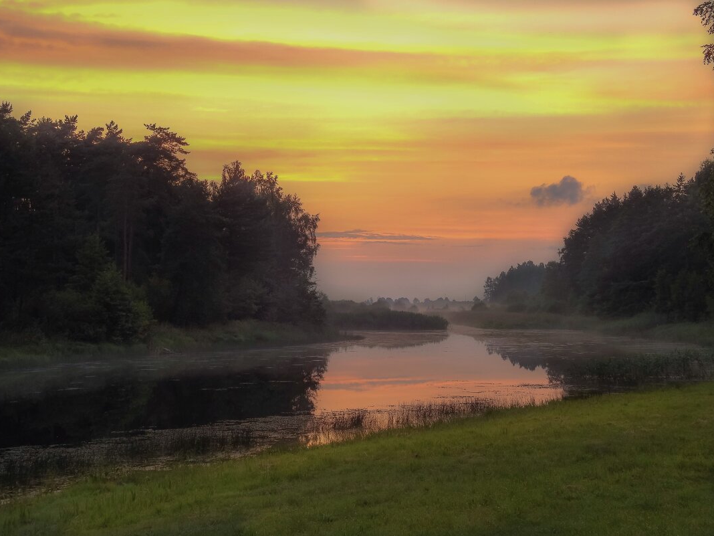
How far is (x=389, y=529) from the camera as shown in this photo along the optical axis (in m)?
12.3

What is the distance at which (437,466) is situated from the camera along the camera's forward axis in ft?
55.8

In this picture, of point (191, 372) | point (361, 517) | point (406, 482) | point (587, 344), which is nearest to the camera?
point (361, 517)

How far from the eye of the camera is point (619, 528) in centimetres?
1184

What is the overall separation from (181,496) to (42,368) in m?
37.3

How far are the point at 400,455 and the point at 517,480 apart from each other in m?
4.33

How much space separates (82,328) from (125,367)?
26.5ft

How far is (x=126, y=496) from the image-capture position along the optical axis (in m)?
16.2

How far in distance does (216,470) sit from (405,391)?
73.9 ft

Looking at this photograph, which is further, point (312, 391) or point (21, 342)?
point (21, 342)

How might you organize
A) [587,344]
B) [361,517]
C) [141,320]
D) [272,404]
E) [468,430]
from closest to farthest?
[361,517], [468,430], [272,404], [141,320], [587,344]

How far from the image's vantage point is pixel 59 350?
2116 inches

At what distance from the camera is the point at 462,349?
77.2 meters

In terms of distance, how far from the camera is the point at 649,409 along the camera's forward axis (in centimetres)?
2434

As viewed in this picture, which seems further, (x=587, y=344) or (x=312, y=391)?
(x=587, y=344)

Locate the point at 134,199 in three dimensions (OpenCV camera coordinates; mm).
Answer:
(-22300, -6819, 71679)

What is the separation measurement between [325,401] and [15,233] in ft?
105

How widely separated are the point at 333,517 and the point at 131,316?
50990mm

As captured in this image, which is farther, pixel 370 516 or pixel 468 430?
pixel 468 430

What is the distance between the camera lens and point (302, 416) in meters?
30.9

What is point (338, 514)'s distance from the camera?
13275mm

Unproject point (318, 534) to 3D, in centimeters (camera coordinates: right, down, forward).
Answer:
(-66, 456, 1222)

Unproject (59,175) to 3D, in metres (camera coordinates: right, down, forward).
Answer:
(-27.27, -8.45, 65.64)
